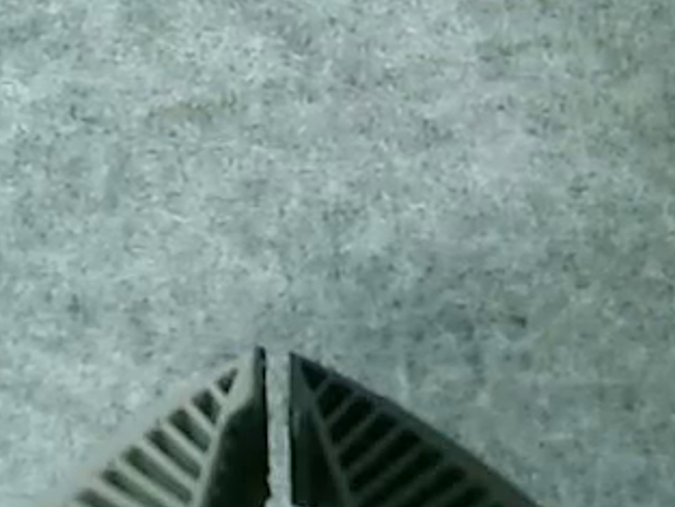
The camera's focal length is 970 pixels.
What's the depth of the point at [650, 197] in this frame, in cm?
about 16.8 centimetres
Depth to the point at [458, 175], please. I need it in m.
about 0.169 metres
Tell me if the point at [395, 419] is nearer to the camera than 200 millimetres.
yes
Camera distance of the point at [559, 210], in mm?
about 168 millimetres
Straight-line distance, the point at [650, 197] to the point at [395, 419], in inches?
about 3.1 inches
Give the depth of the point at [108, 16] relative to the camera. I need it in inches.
about 6.9 inches
